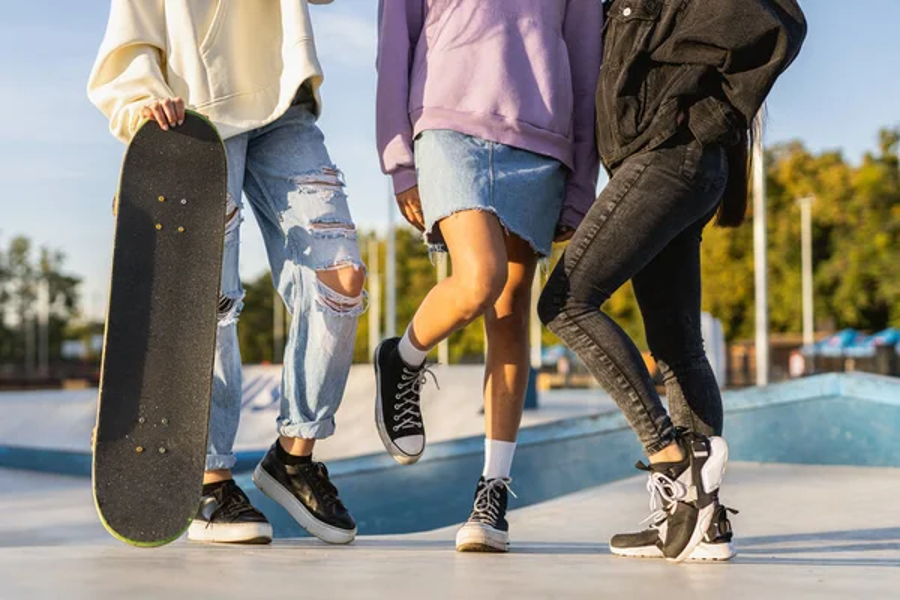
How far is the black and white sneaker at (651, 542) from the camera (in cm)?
277.1
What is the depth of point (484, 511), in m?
3.000
